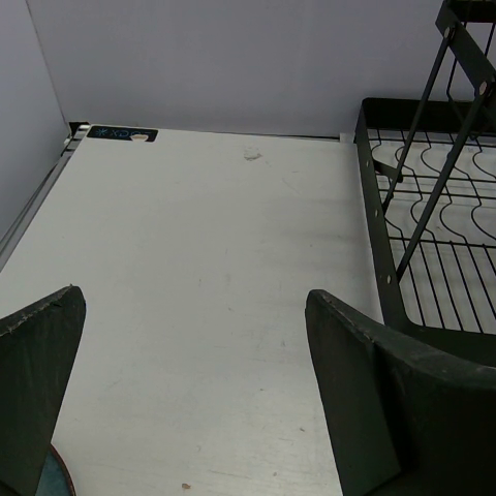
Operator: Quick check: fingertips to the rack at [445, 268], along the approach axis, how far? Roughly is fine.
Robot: 19 centimetres
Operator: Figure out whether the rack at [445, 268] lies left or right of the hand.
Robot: right
